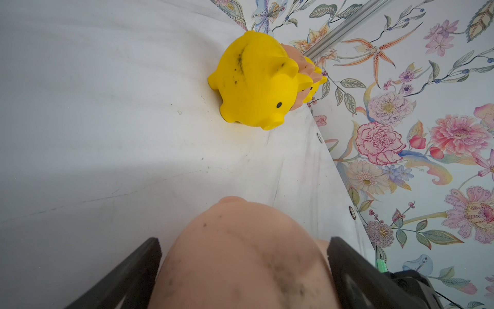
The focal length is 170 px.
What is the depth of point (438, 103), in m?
0.536
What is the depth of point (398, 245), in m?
0.604
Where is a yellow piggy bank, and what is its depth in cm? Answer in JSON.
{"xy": [258, 79], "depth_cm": 18.9}
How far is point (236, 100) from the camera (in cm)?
20.8
